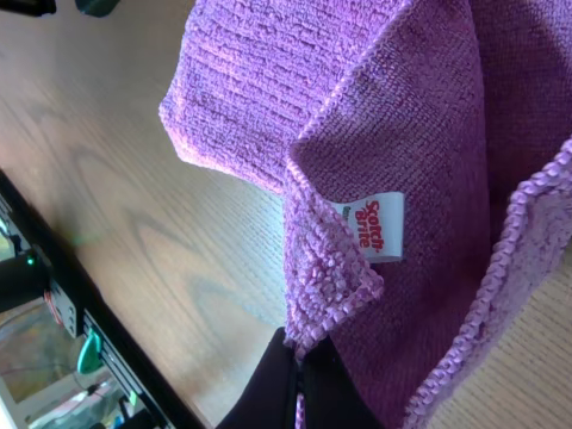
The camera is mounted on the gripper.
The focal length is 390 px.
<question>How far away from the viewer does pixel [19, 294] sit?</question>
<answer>48.6 centimetres</answer>
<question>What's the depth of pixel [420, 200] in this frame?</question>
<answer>12.1 centimetres</answer>
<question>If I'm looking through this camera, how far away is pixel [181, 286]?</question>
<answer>34.5 centimetres</answer>
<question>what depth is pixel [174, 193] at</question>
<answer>31.0 centimetres</answer>
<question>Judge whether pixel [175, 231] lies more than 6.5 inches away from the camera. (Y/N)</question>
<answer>Y</answer>
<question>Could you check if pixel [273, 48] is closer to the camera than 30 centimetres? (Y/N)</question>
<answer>Y</answer>
